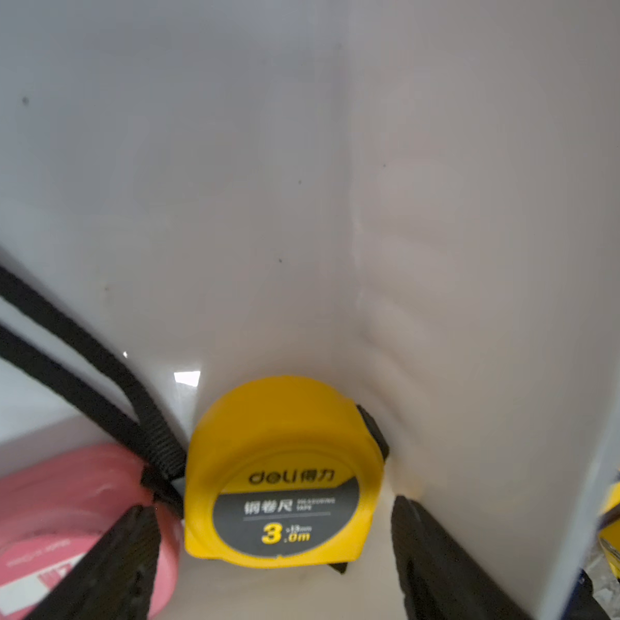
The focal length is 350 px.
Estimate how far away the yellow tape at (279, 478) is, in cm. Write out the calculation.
Physical size ≈ 4.9 cm
Edges: (188, 465), (382, 480)
Apparent size = sqrt((382 - 188)^2 + (480 - 465)^2) = 195 px
Distance from the camera = focal length * physical size / apparent size = 350 * 4.9 / 195 = 8.8 cm
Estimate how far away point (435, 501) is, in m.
0.08
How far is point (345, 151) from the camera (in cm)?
8.7
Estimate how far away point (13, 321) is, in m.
0.09
